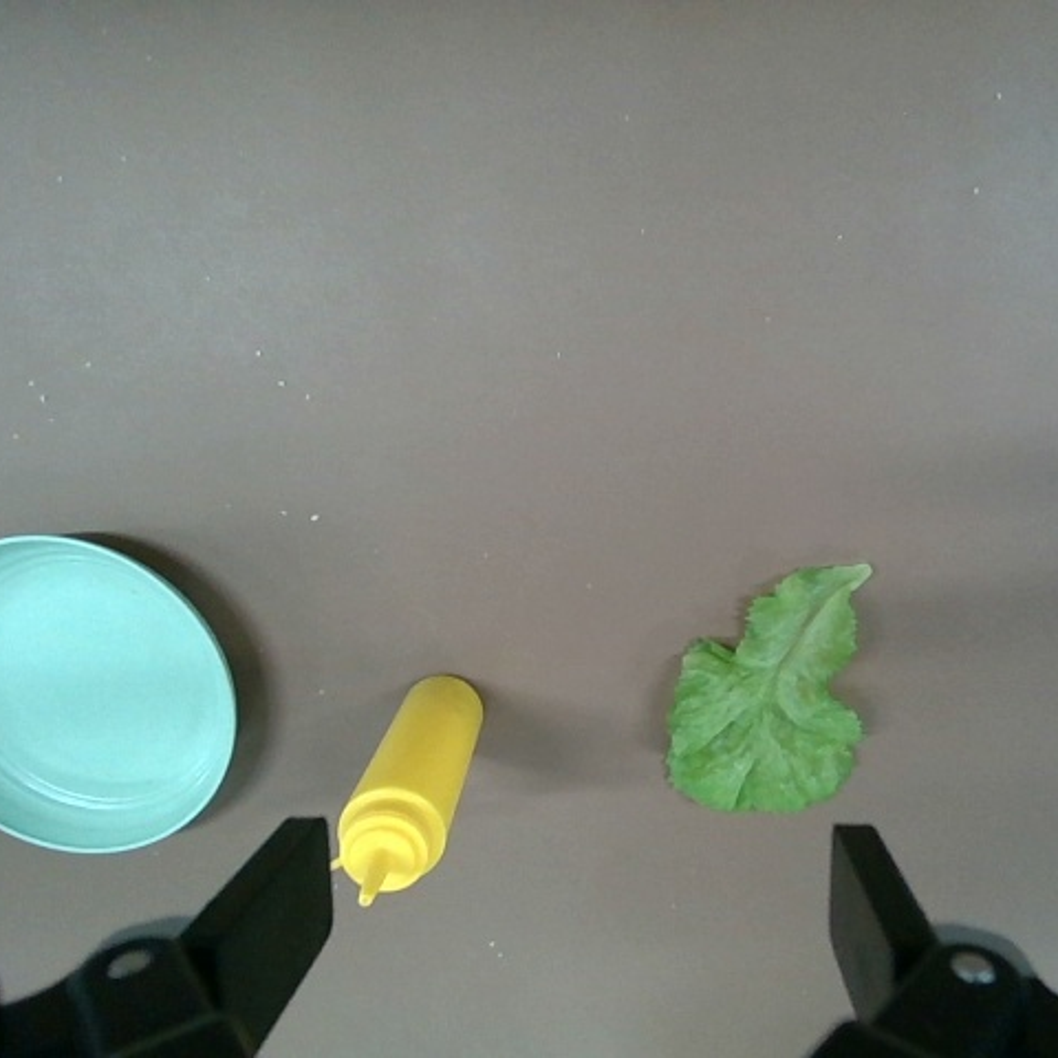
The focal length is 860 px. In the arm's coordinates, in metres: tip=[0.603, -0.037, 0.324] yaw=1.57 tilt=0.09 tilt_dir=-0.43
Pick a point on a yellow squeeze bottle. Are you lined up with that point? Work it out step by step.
Yellow squeeze bottle: at (397, 816)
Going straight down, the gripper lands at: (641, 524)
Error right in the picture ≈ -0.100 m
Error up in the picture ≈ -0.096 m
Picture right, in the arm's axes = (cos(yaw), sin(yaw)) = (cos(1.57), sin(1.57)) = (0.001, 1.000)
Picture up, in the arm's axes = (-sin(yaw), cos(yaw)) = (-1.000, 0.001)
Move = error right × picture right + error up × picture up = -0.100 × (0.001, 1.000) + (-0.096) × (-1.000, 0.001) = (0.096, -0.100) m
New position = tip + move = (0.603, -0.037) + (0.096, -0.100) = (0.699, -0.137) m
Length of the move = √(0.096² + (-0.100)²) = 0.139 m
Lined up (within 0.02 m)? 0.139 ≥ 0.02, so no
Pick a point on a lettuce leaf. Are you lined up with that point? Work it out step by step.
Lettuce leaf: at (763, 739)
Going straight down, the gripper lands at: (641, 524)
Error right in the picture ≈ 0.070 m
Error up in the picture ≈ -0.128 m
Picture right, in the arm's axes = (cos(yaw), sin(yaw)) = (cos(1.57), sin(1.57)) = (0.001, 1.000)
Picture up, in the arm's axes = (-sin(yaw), cos(yaw)) = (-1.000, 0.001)
Move = error right × picture right + error up × picture up = 0.070 × (0.001, 1.000) + (-0.128) × (-1.000, 0.001) = (0.128, 0.070) m
New position = tip + move = (0.603, -0.037) + (0.128, 0.070) = (0.731, 0.033) m
Length of the move = √(0.128² + 0.070²) = 0.146 m
Lined up (within 0.02 m)? 0.146 ≥ 0.02, so no
